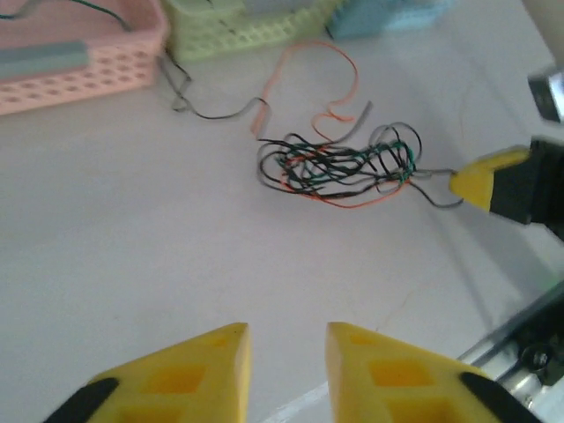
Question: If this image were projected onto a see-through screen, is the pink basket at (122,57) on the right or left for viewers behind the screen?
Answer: right

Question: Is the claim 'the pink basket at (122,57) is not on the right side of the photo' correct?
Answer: yes

